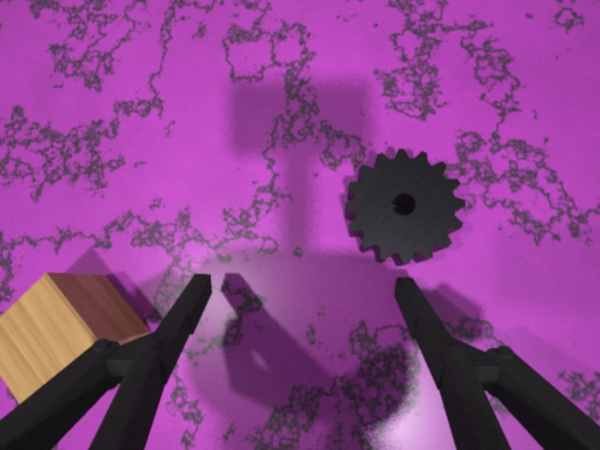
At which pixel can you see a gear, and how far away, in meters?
(411, 195), 0.152 meters

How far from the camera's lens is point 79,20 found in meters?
0.216

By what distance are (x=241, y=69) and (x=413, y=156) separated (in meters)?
0.104

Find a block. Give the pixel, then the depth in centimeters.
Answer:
(60, 327), 14.3 centimeters

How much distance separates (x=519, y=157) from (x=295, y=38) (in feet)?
0.428

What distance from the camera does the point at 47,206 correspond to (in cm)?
19.8

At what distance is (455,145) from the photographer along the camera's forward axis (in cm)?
17.7

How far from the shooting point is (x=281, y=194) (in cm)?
18.3

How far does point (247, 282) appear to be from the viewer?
0.582 ft

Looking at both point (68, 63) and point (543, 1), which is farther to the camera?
point (68, 63)

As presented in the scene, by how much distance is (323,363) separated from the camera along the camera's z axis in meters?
0.167

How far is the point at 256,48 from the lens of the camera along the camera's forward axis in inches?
7.83

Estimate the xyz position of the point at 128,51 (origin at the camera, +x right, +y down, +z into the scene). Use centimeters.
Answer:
(-9.9, -10.1, 20.8)

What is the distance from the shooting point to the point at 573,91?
0.573ft

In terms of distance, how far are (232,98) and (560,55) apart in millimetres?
167

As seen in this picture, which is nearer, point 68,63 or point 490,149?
point 490,149

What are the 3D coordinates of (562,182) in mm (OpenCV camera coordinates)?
(122, -20, 168)

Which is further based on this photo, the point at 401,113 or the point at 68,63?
the point at 68,63

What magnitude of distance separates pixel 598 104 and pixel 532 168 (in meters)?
0.045
